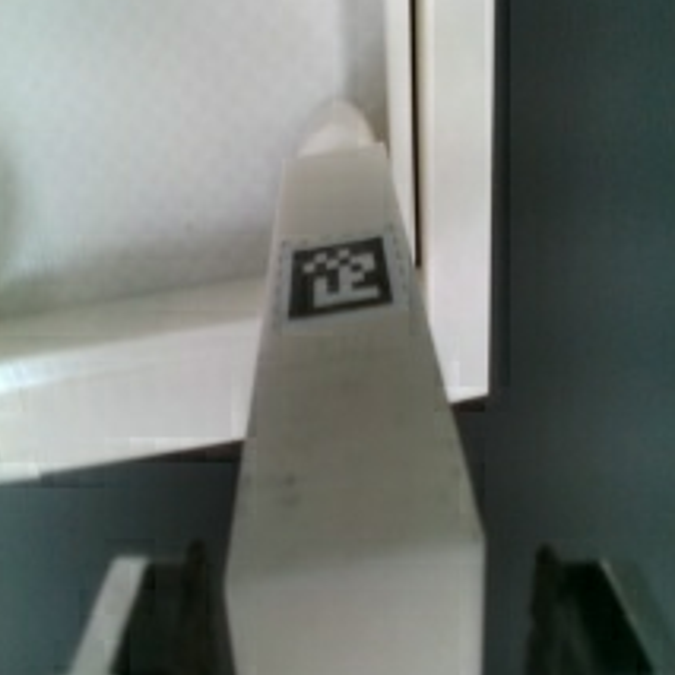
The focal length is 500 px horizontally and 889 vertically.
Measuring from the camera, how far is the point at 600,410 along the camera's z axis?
0.710 feet

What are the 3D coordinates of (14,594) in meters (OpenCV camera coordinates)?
(-0.160, 0.072, 0.249)

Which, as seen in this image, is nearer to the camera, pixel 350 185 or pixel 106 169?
pixel 350 185

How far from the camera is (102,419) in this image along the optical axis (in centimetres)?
18.7

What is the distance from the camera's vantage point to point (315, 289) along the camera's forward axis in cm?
10.1

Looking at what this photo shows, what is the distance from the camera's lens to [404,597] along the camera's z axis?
0.206ft

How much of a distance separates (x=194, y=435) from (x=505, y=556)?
14.5 cm

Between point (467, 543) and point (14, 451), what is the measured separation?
19.1 cm

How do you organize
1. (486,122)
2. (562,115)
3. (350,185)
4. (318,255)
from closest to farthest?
(318,255) < (350,185) < (486,122) < (562,115)

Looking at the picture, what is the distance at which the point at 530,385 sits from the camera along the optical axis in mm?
214

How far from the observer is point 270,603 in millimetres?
62

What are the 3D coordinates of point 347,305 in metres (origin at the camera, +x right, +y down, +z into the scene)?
(0.002, -0.003, 0.096)

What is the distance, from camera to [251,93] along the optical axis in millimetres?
186

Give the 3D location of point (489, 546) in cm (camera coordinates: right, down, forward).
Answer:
(7.1, 5.5, 23.5)

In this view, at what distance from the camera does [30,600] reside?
0.819ft

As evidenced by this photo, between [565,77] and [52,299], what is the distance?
0.205m

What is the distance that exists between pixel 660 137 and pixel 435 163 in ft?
0.308

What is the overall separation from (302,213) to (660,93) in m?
0.144

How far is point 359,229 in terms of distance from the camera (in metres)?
0.116

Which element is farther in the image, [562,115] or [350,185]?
[562,115]

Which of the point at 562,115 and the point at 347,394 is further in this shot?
the point at 562,115

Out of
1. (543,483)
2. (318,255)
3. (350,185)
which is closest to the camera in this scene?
(318,255)

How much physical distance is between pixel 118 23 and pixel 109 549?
138mm
